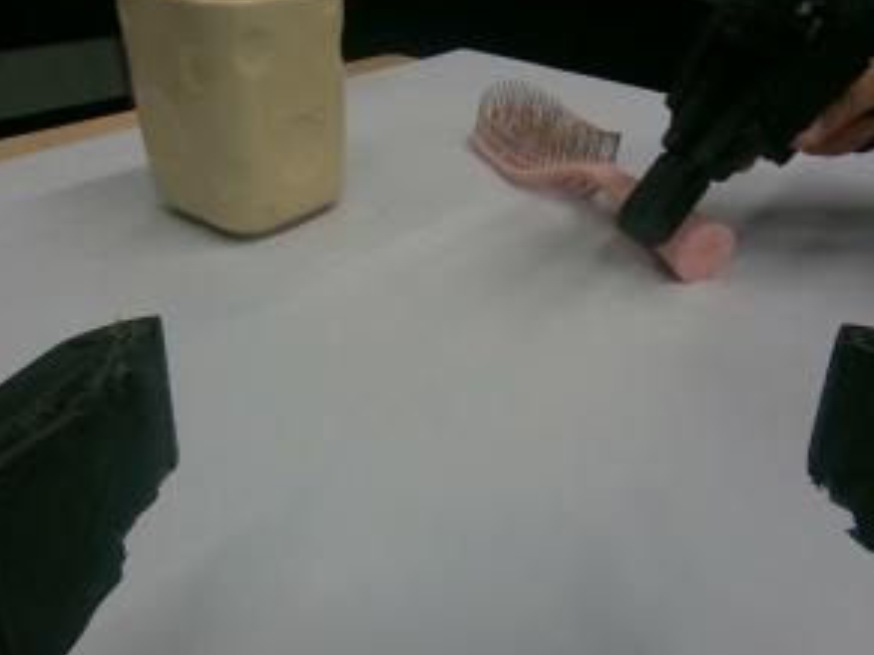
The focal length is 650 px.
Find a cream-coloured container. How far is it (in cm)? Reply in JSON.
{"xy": [231, 31], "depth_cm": 26.6}
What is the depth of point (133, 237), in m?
0.322
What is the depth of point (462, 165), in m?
0.427
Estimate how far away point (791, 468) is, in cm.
21.8
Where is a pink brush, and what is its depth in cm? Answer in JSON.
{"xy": [552, 151], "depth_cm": 41.7}
